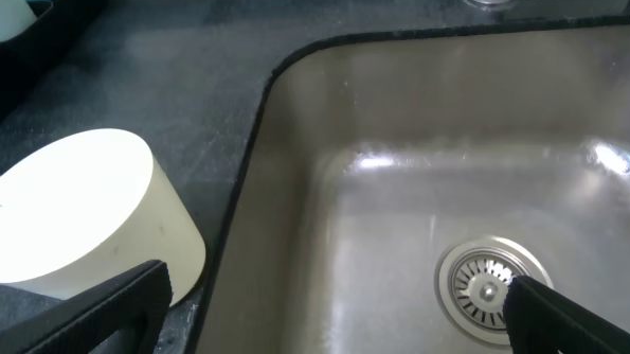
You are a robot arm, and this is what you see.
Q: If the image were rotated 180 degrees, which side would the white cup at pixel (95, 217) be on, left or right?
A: right
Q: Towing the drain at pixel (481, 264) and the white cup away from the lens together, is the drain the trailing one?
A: no
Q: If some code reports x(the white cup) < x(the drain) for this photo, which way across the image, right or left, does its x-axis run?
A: right
